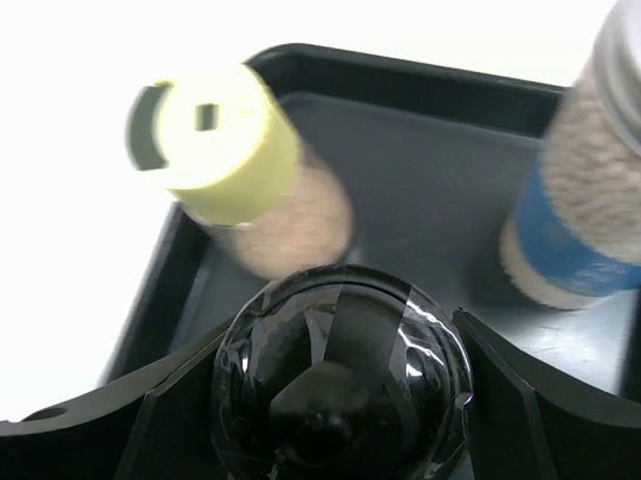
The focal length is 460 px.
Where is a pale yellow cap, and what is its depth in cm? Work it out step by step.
Location: (221, 145)
Opposite edges: (171, 79), (258, 215)
Span in pixels = sqrt((258 - 171)^2 + (215 - 79)^2) = 161 px
Real span: about 5.0 cm
Distance from the camera = focal length * real span / span in pixels = 460 * 5.0 / 161 = 14.3 cm
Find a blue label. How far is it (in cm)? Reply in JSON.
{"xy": [580, 270], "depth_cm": 14.8}
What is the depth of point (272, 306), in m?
0.104
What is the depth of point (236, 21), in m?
0.282
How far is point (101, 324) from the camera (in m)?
0.244
